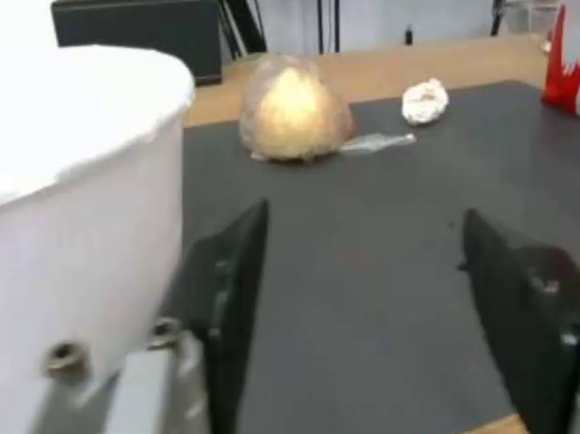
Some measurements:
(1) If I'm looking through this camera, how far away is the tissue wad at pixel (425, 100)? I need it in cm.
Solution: The depth is 48.4 cm.
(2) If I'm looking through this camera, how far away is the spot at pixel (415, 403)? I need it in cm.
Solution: The depth is 20.0 cm.
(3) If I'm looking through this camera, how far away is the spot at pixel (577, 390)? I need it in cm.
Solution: The depth is 8.1 cm.
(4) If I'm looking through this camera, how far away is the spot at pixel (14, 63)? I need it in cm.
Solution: The depth is 33.5 cm.
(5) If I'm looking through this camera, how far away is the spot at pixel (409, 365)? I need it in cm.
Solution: The depth is 21.7 cm.
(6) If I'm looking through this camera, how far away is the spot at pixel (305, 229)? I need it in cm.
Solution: The depth is 32.4 cm.
